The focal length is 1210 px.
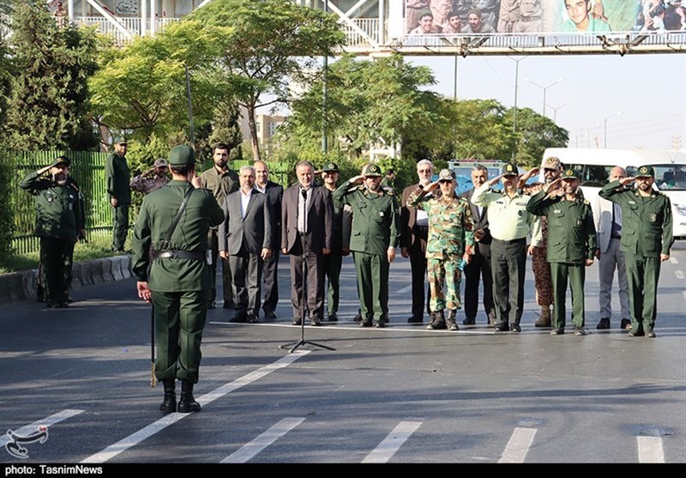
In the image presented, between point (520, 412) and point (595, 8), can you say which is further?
point (595, 8)

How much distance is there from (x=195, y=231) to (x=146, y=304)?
7.42m

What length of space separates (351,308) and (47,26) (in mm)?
10198

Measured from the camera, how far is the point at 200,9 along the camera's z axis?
134ft

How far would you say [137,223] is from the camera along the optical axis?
360 inches

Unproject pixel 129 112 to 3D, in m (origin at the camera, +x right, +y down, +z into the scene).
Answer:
(-5.58, -3.29, 31.44)

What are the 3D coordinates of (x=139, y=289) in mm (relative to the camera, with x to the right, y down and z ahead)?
(-1554, 386, 9195)

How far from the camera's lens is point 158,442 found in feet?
25.7

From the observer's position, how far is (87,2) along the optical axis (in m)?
62.4

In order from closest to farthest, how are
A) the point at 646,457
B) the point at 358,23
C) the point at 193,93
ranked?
1. the point at 646,457
2. the point at 193,93
3. the point at 358,23

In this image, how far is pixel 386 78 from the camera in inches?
1984

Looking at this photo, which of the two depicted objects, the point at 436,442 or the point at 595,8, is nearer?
the point at 436,442

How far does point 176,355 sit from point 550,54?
4559 cm

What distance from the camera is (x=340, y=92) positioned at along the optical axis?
45.8m

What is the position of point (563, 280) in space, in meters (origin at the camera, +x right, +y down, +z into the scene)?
(2.64, 0.49, 14.41)

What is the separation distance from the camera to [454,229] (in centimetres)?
1430

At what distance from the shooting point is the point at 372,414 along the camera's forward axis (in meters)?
8.96

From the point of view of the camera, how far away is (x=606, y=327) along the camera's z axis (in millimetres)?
14945

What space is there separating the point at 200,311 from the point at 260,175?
5978 millimetres

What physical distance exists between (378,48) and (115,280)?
37.6m

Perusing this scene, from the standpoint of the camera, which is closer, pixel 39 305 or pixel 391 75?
pixel 39 305

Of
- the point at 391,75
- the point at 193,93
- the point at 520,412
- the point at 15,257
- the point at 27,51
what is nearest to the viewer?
the point at 520,412

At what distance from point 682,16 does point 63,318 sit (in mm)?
40633
